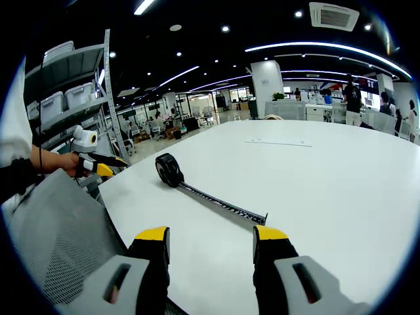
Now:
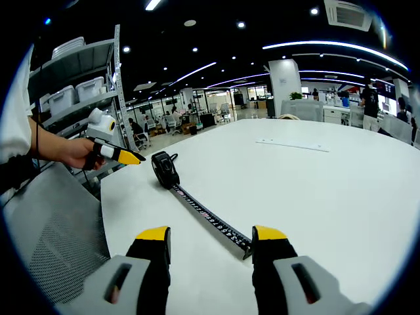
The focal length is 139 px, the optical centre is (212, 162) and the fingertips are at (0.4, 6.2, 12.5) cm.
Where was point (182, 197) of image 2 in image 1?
[191, 193]
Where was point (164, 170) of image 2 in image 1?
[170, 169]
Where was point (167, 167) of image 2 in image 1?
[173, 166]
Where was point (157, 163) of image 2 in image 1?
[163, 163]
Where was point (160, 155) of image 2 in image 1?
[165, 157]
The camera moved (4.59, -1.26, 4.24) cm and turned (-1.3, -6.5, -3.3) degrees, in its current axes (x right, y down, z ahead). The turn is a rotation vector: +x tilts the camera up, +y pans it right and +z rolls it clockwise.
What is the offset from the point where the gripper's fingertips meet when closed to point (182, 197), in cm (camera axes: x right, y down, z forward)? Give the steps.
In image 1: (191, 193)
Lens distortion: small
Corrected for the turn = (191, 193) rotated by (1.3, 6.5, 3.3) degrees = (205, 189)
Parallax in x = 205 − 182 = 23 px
Pixels from centre = 205 − 212 = -7 px
Depth = (focal length × move right − pixels from centre × move ahead) / parallax = (139 × 4.59 − (-7) × 4.24) / 23 = (638.01 − (-29.68)) / 23 = 667.69 / 23 = 29.0 cm
Right of the camera ≈ -6.4 cm
Down from the camera ≈ 7.6 cm
From the fingertips = (right, down, depth) − fingertips = (-6.4, 7.6, 29.0) − (0.4, 6.2, 12.5) = (-6.8, 1.4, 16.5) cm
Between the fingers? no
